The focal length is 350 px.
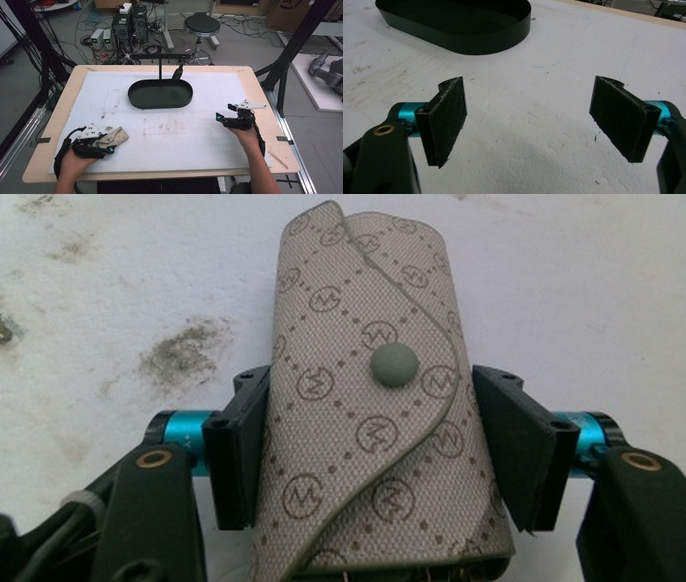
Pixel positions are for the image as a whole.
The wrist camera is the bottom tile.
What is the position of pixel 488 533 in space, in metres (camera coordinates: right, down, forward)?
(0.030, 0.030, 0.071)

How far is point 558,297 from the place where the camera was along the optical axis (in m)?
0.143

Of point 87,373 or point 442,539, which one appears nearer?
point 442,539

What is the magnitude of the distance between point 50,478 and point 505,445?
0.125 m

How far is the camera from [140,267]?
0.464 feet

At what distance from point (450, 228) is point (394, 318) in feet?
0.323

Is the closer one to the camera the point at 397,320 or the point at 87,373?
the point at 397,320

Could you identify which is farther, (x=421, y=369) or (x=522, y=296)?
(x=522, y=296)

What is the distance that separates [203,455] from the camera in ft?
0.252

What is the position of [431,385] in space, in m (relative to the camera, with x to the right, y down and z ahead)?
(0.020, -0.001, 0.079)

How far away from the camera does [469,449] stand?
79mm

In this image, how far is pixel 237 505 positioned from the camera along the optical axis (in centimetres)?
7.3

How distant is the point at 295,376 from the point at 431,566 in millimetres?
50

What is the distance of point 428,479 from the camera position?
0.241 feet

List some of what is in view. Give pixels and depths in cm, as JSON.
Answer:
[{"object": "beige key pouch", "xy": [375, 413], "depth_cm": 7.6}]

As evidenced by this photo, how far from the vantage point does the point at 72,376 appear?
118mm

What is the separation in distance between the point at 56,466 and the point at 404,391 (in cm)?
10.5

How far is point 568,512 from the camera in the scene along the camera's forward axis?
10.4 cm
